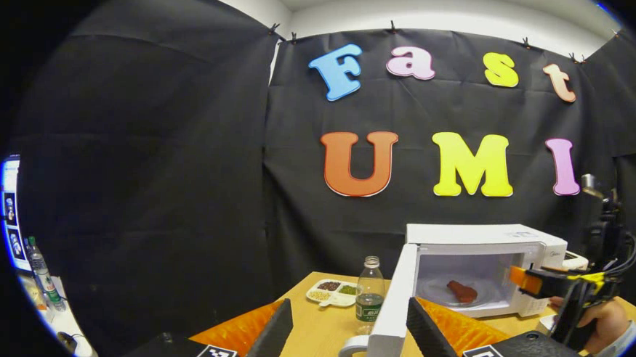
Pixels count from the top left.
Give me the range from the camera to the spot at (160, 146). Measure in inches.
23.8 inches
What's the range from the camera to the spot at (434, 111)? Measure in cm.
82.1 centimeters
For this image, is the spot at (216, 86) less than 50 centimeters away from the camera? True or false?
false
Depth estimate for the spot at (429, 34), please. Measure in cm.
85.3 centimeters
